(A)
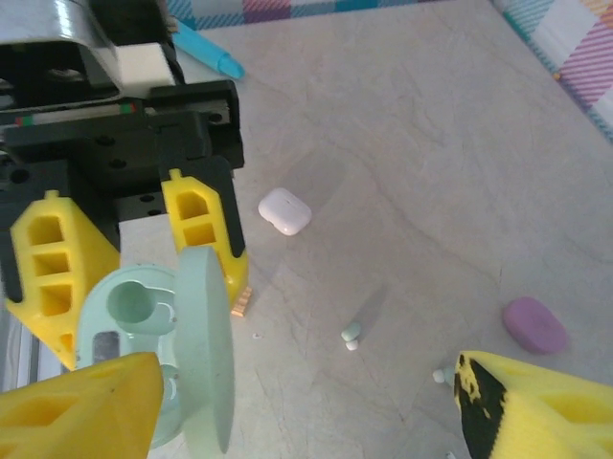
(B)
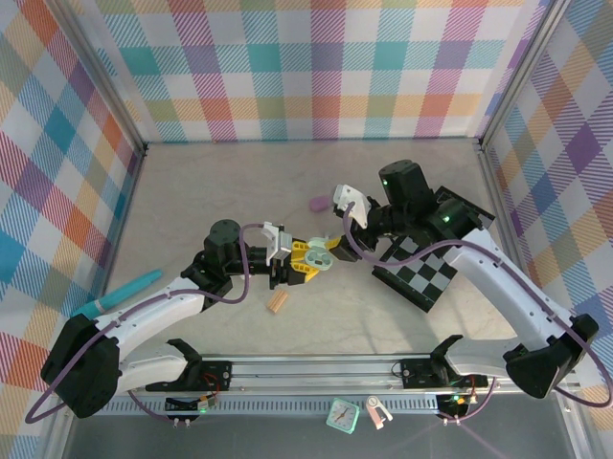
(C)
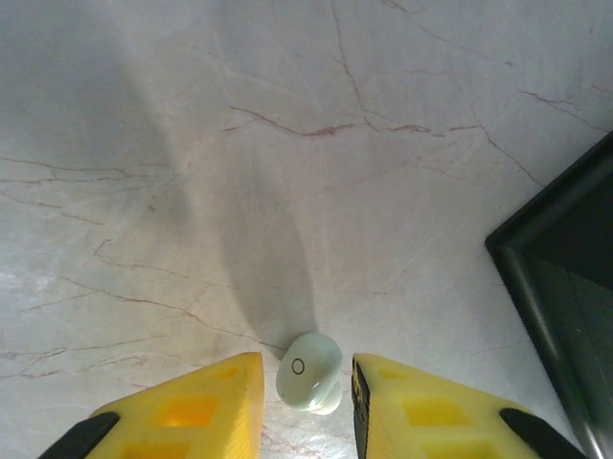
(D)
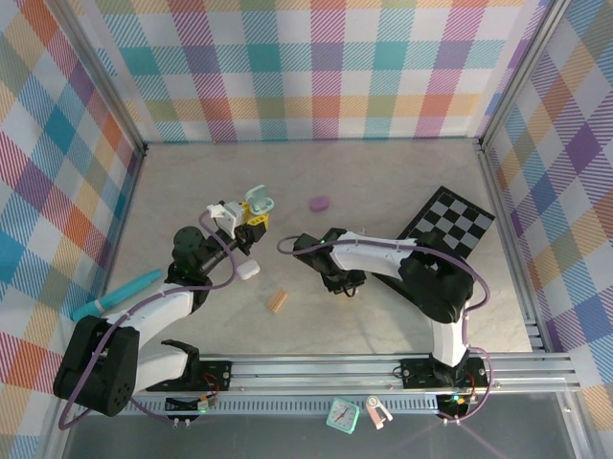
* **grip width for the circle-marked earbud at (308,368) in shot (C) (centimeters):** 1.7
